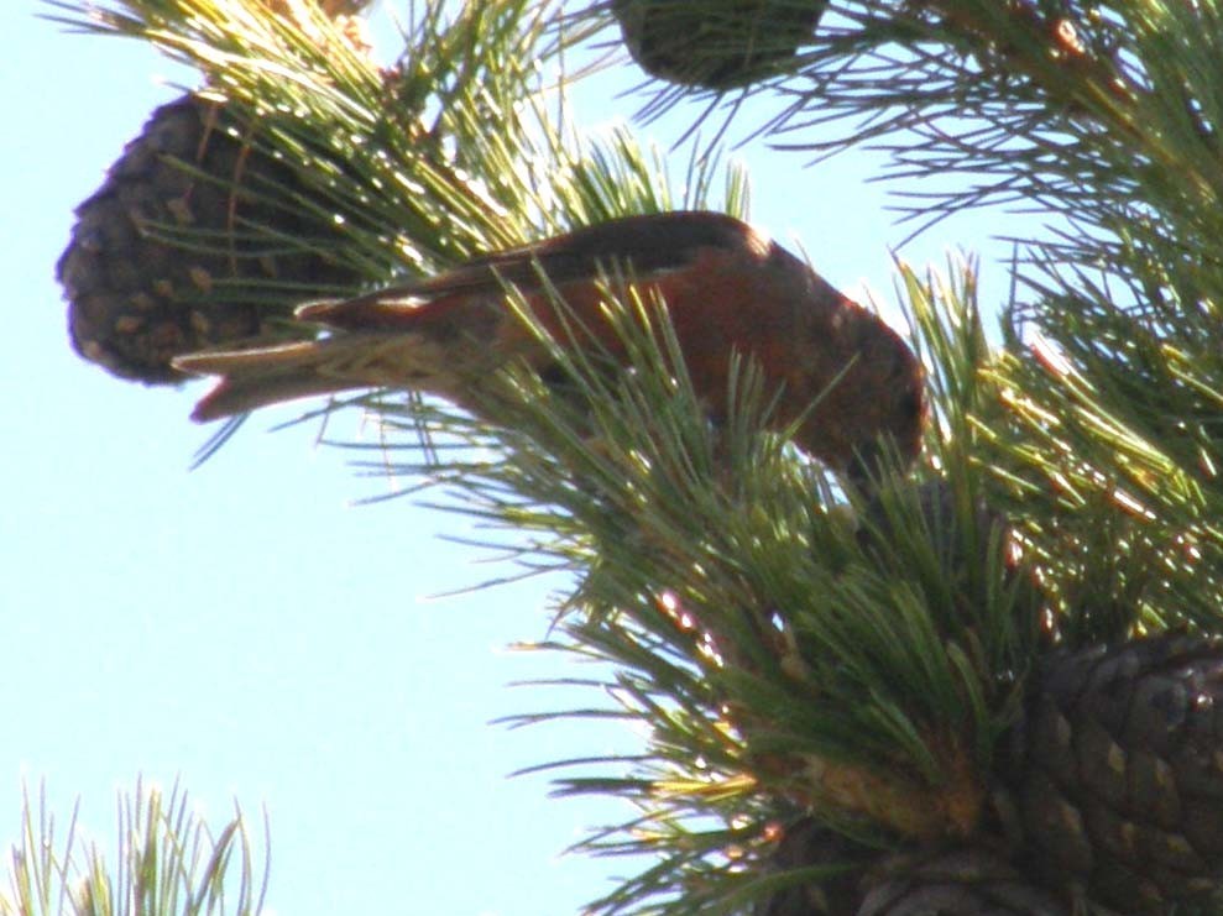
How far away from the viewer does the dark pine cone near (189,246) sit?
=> 21.9 inches.
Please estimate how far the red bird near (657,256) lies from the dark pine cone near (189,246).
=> 4.3 inches.
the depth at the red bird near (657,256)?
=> 24.3 inches.
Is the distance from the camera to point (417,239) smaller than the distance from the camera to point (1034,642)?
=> No.
